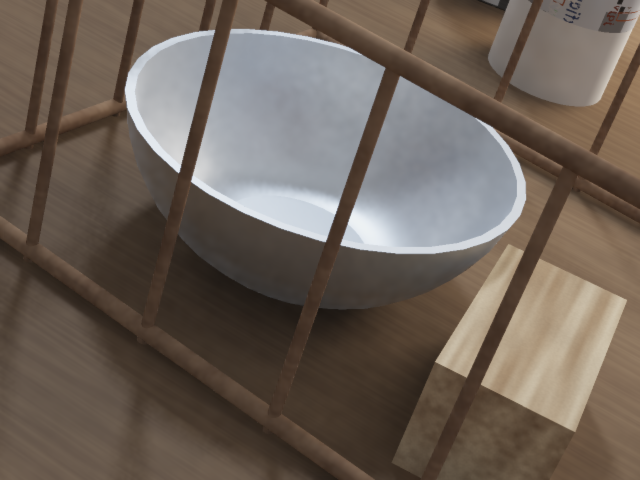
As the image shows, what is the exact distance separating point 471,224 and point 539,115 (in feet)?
0.567

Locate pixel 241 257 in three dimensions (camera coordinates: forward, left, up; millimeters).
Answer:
(351, 23, -5)

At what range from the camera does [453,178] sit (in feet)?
1.410

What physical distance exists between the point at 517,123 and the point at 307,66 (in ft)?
0.633

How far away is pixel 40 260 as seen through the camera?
366mm

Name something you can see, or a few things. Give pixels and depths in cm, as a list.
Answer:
- block (518,379): 32.6 cm

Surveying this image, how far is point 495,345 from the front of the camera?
28.7 centimetres

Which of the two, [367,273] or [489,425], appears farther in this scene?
[367,273]

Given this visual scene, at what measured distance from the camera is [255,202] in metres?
0.427

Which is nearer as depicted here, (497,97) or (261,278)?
(261,278)

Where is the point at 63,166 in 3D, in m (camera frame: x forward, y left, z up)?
(0.420, 0.089, 0.025)

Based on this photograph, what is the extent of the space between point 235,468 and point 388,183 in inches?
5.97

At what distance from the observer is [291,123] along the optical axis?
44.8cm

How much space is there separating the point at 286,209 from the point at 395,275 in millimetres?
89

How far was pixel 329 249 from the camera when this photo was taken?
0.304m

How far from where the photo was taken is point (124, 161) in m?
0.433

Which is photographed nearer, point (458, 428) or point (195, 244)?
point (458, 428)

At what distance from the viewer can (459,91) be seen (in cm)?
26.8
